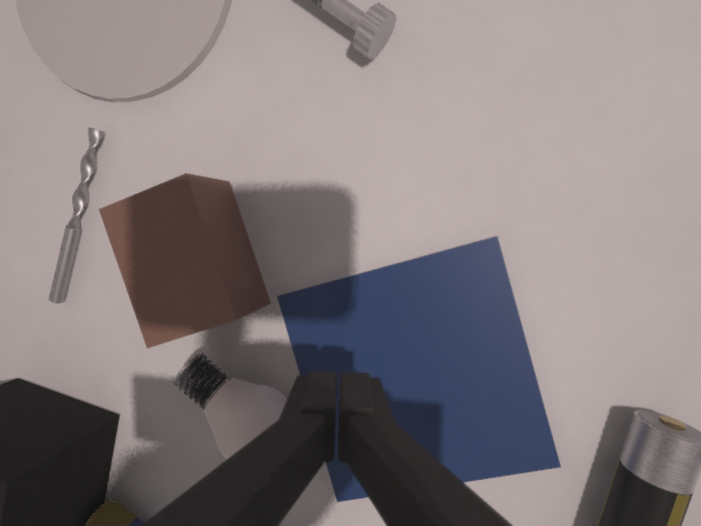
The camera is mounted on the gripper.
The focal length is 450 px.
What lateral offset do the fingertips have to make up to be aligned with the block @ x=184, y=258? 0.046 m left.
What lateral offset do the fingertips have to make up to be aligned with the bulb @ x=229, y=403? 0.035 m left.
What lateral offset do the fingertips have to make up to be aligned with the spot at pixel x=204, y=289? 0.040 m left.
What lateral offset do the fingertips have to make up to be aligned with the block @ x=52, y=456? 0.093 m left.
